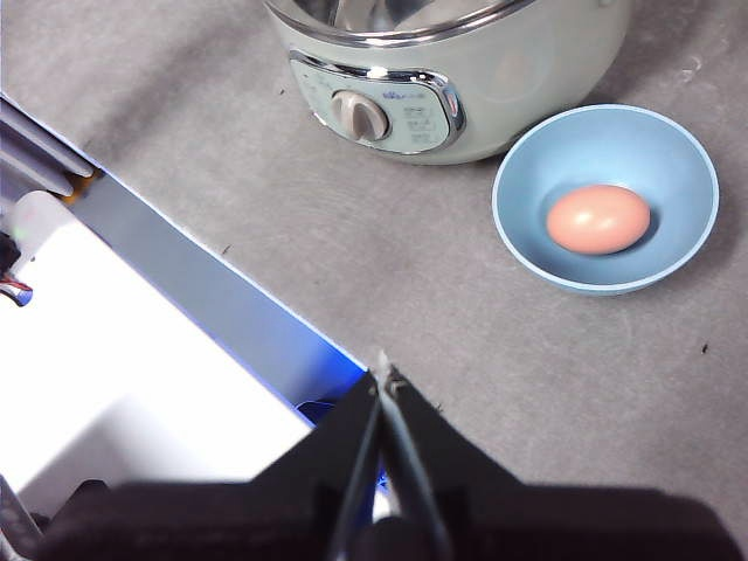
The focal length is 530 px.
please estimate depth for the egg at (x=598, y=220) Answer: About 12.6 in
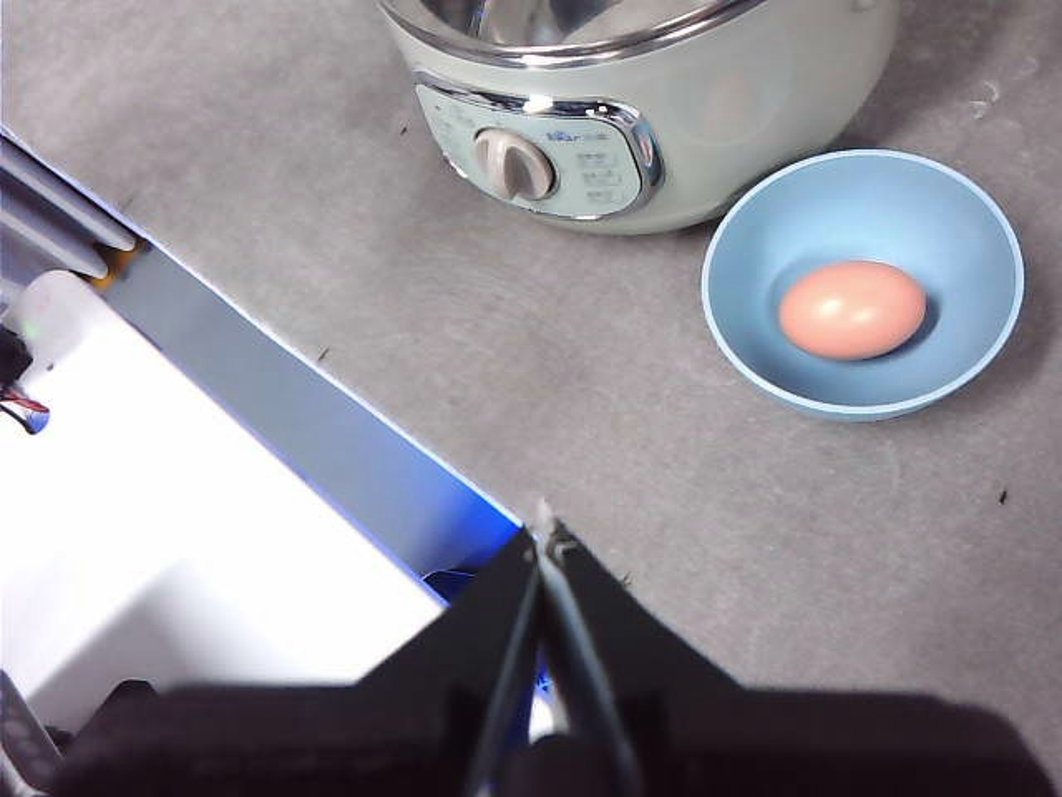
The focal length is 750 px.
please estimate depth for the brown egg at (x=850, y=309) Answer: About 12.6 in
